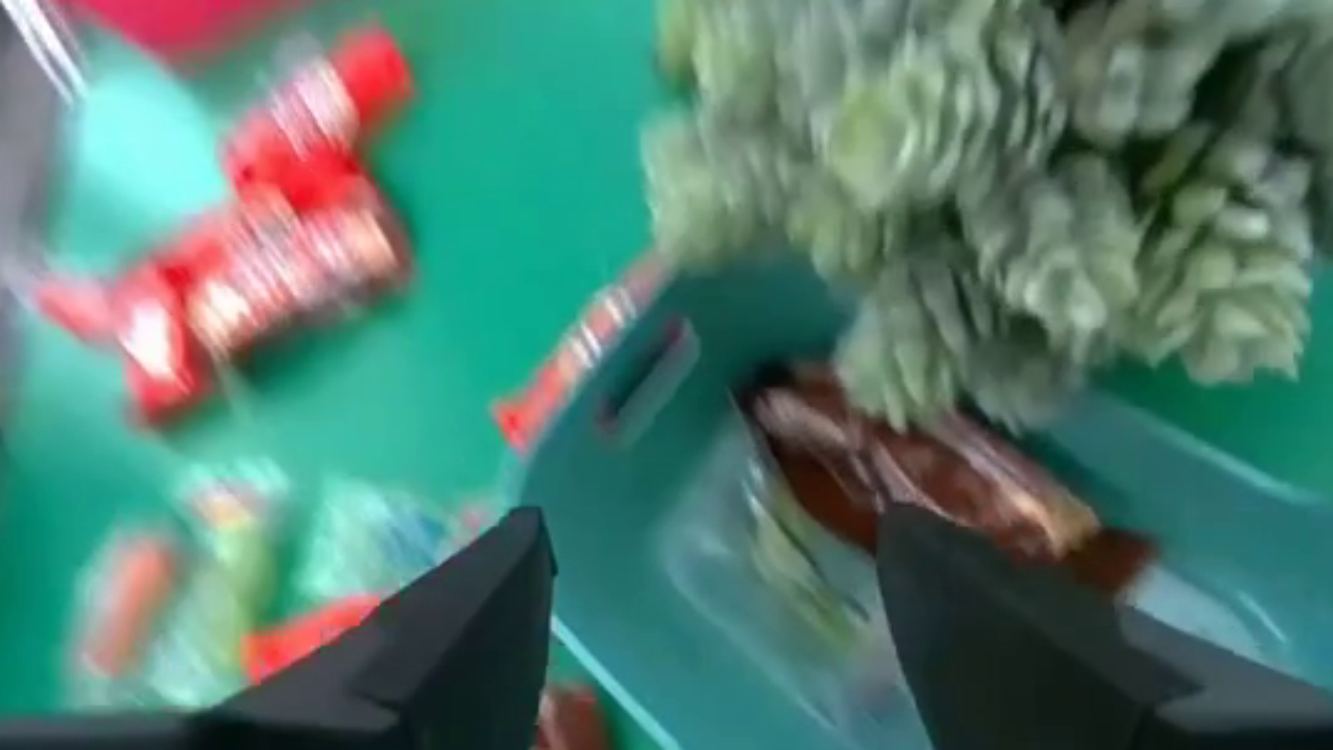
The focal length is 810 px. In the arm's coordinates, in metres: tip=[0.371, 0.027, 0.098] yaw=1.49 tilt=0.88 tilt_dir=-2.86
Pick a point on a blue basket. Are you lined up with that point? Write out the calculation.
Blue basket: at (1292, 574)
Spot straight below the gripper: (838, 654)
Error right in the image ≈ 0.089 m
Error up in the image ≈ 0.008 m
Image right, in the arm's axes = (cos(yaw), sin(yaw)) = (cos(1.49), sin(1.49)) = (0.081, 0.997)
Image up, in the arm's axes = (-sin(yaw), cos(yaw)) = (-0.997, 0.081)
Move = error right × image right + error up × image up = 0.089 × (0.081, 0.997) + 0.008 × (-0.997, 0.081) = (-0.001, 0.089) m
Target = tip + move = (0.371, 0.027) + (-0.001, 0.089) = (0.370, 0.116) m
Length of the move = √((-0.001)² + 0.089²) = 0.089 m
Lined up (within 0.02 m)? 0.089 ≥ 0.02, so no
